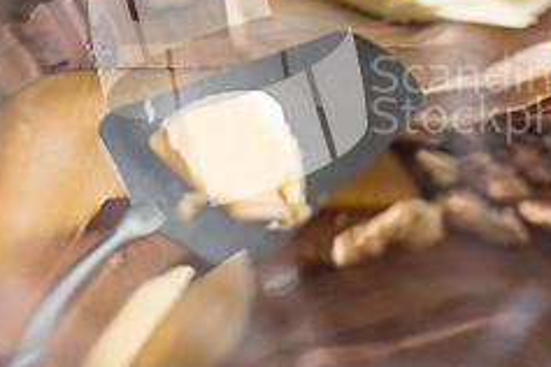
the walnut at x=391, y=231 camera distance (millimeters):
275
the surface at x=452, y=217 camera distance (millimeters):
276
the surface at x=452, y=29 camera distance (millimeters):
296
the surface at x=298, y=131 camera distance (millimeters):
276
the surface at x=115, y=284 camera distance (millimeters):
263
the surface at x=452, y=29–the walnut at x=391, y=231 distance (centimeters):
6
